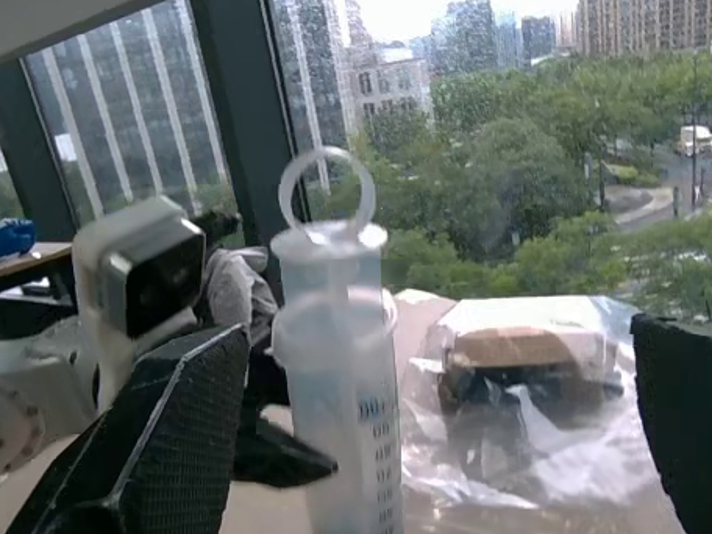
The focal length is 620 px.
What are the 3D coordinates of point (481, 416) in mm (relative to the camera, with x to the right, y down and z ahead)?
(101, 121, 495)

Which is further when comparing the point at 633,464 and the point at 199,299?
the point at 633,464

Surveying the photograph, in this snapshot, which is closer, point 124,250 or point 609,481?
point 124,250

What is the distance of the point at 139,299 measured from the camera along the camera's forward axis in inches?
9.69

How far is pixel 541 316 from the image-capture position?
0.575m

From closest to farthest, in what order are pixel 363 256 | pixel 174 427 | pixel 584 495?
1. pixel 174 427
2. pixel 363 256
3. pixel 584 495

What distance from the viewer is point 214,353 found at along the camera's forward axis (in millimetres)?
90

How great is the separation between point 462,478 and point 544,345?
146 millimetres

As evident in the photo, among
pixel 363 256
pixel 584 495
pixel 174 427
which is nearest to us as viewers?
pixel 174 427

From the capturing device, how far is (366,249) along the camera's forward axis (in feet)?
0.742

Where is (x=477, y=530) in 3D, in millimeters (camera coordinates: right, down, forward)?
(80, 176, 404)

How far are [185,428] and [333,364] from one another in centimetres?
15.1

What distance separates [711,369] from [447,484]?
39.2 cm

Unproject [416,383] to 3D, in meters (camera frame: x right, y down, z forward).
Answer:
(0.052, 0.102, 0.537)

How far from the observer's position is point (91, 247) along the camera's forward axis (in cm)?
23.9

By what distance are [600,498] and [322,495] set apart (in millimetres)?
237

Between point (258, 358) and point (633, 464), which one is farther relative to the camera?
point (633, 464)

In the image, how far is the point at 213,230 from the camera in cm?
28.0

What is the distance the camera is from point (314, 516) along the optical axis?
25.2 centimetres

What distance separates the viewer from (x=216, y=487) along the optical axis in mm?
84

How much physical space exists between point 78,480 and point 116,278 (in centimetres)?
18.6

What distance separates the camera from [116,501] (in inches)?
2.37

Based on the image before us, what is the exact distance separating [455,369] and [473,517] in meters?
0.144
